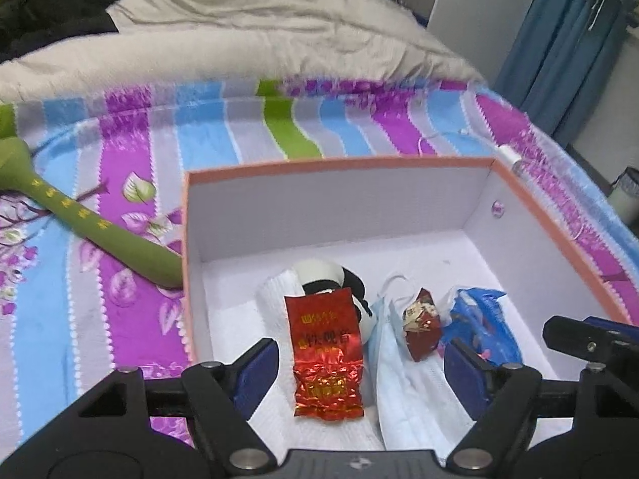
Is the shiny red foil packet at <325, 334> narrow enough for the robot's fingers, which open to 10 cm? Yes or no?
=> Yes
which direction does the long green stick at <159, 261> need to be dragged to reach the shiny red foil packet at <325, 334>, right or left?
=> Right
in the photo, does the shiny red foil packet at <325, 334> have to go down or up to get to the long green stick at <159, 261>?
=> Up
